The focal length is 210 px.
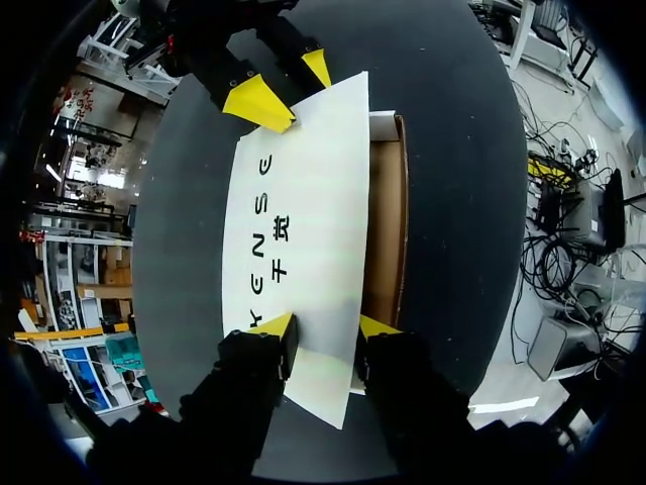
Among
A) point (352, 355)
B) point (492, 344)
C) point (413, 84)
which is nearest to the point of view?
point (352, 355)

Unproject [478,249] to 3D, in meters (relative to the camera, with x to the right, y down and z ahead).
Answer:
(0.117, 0.009, 0.131)

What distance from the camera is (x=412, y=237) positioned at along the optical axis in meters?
0.151

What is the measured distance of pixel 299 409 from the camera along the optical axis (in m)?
0.178

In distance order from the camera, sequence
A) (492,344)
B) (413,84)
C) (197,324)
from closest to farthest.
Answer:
(492,344), (413,84), (197,324)

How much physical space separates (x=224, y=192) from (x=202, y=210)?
48 millimetres

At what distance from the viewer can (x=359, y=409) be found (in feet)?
0.503

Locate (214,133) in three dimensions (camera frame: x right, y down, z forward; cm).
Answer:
(-15.7, -14.8, 24.9)

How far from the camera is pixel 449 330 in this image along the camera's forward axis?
134mm

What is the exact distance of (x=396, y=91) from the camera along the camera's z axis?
0.517ft

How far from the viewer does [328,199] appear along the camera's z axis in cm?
9.7

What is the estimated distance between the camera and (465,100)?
13.3cm

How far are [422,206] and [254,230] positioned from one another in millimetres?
122

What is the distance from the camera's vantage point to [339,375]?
88 millimetres

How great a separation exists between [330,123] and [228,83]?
0.060m

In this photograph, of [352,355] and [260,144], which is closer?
[352,355]

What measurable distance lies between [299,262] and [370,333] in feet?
0.162

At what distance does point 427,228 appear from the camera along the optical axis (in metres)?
0.147

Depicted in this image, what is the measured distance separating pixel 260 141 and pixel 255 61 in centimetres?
23.3

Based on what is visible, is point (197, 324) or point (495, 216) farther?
point (197, 324)

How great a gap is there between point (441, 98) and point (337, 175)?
148mm

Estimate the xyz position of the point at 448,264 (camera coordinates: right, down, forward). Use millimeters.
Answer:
(93, 20, 140)

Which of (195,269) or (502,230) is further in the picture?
(195,269)
